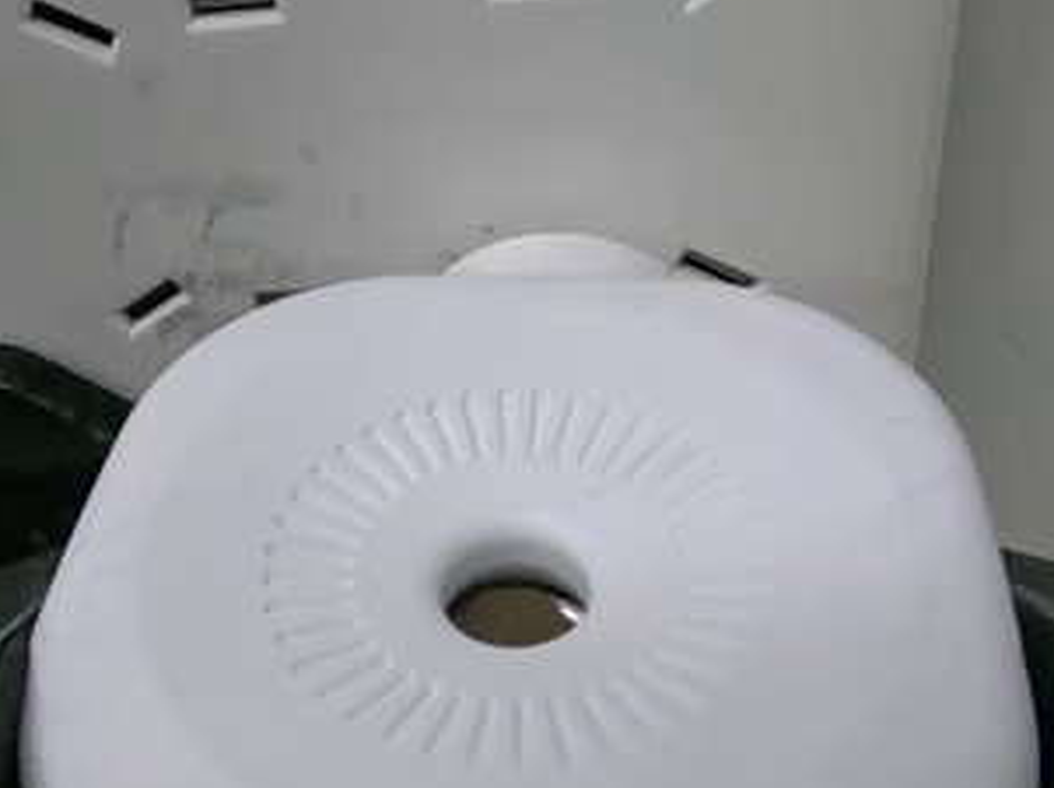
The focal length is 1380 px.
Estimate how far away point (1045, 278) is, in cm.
15.0
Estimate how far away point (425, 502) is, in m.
0.085
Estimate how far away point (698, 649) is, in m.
0.075
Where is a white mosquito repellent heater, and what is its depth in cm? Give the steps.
Position in the image: (534, 733)
Endpoints: (26, 780), (1034, 780)
Size in pixels = 1034 - 26 = 1008 px
Physical size ≈ 5.2 cm
Distance from the camera = focal length * physical size / size in pixels = 1380 * 5.2 / 1008 = 7.1 cm
